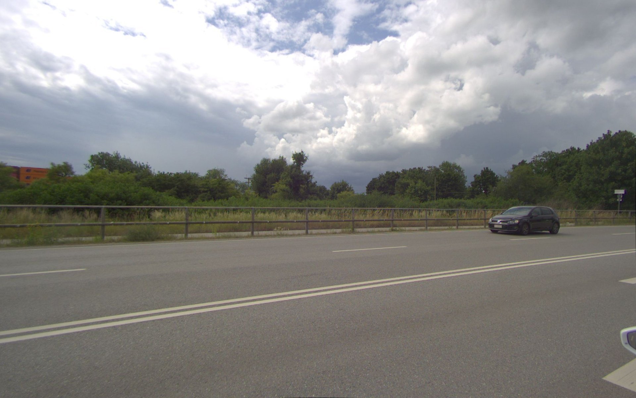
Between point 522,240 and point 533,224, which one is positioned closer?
point 522,240

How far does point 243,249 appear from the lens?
9.29m

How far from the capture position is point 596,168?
1532 inches

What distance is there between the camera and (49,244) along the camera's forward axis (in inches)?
371

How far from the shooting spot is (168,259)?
25.5 feet

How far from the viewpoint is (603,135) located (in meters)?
40.4

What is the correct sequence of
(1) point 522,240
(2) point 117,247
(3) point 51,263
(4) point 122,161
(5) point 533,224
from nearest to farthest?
1. (3) point 51,263
2. (2) point 117,247
3. (1) point 522,240
4. (5) point 533,224
5. (4) point 122,161

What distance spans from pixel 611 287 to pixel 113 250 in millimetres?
11146

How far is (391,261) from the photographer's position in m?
7.95

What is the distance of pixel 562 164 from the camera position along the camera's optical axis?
240 ft

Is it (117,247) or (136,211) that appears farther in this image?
(136,211)

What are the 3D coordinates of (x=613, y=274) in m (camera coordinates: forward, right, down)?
(7.06, 6.34, 1.51)

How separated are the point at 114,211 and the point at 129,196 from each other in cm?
103

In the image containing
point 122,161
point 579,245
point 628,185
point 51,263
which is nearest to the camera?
point 51,263

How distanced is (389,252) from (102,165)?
4582 cm

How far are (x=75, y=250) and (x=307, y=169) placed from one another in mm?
33736

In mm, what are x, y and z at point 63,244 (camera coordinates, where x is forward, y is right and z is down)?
(9646, -7601, 1212)

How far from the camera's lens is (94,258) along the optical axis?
24.9 feet

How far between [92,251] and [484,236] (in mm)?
13902

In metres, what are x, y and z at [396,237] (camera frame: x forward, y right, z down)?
(12.88, 2.98, 1.39)

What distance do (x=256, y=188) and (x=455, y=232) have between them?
4773cm

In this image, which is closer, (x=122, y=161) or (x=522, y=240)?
(x=522, y=240)

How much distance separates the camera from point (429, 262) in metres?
7.89
